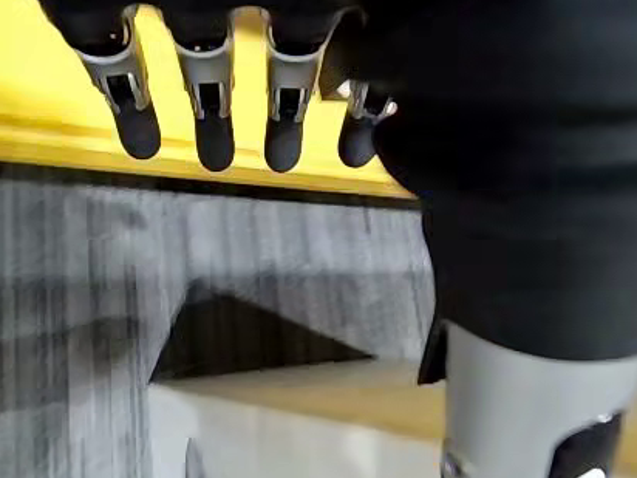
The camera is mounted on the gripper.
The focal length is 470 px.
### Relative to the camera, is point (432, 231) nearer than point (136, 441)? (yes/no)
Yes

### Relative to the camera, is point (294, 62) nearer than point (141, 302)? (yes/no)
Yes

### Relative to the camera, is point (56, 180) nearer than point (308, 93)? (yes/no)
No

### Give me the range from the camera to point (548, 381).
Around 6.4 cm

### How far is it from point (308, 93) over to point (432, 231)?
Around 9.9 cm

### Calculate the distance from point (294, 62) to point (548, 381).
Around 10.3 cm

